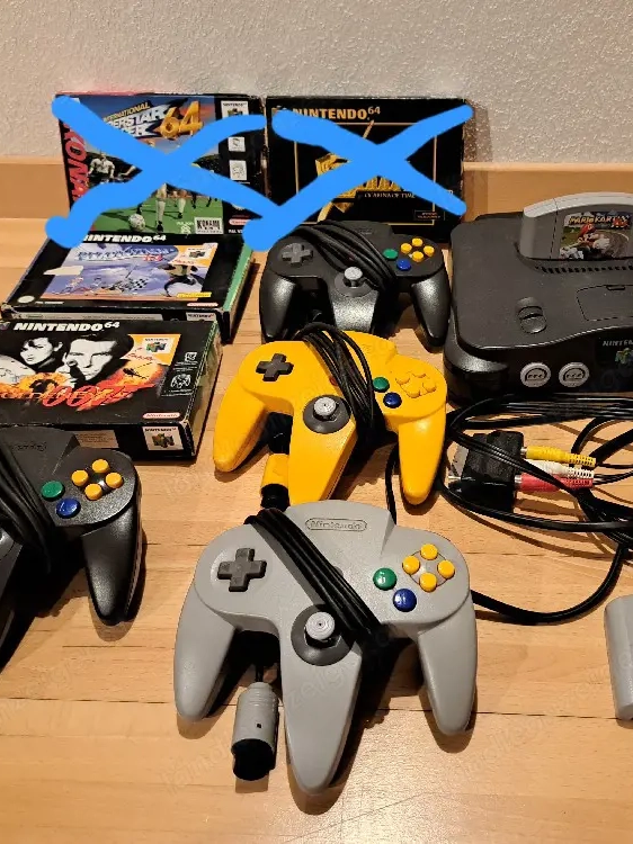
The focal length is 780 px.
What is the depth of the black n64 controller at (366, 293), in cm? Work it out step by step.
Endpoints: (261, 279), (450, 288)
Physical span ~ 15.9 cm
Span in pixels = sqrt((450 - 261)**2 + (288 - 279)**2) = 189 px
Distance from the camera = focal length * physical span / span in pixels = 780 * 15.9 / 189 = 65.6 cm
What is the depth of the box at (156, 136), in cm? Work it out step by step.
Endpoints: (62, 160), (262, 160)
Physical span ~ 19.2 cm
Span in pixels = 262 - 62 = 200 px
Distance from the camera = focal length * physical span / span in pixels = 780 * 19.2 / 200 = 74.9 cm
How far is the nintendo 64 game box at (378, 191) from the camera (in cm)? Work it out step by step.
Endpoints: (268, 168), (463, 168)
Physical span ~ 18.7 cm
Span in pixels = 463 - 268 = 195 px
Distance from the camera = focal length * physical span / span in pixels = 780 * 18.7 / 195 = 74.8 cm
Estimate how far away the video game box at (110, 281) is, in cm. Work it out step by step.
Endpoints: (29, 265), (246, 290)
Physical span ~ 19.5 cm
Span in pixels = sqrt((246 - 29)**2 + (290 - 265)**2) = 218 px
Distance from the camera = focal length * physical span / span in pixels = 780 * 19.5 / 218 = 69.8 cm
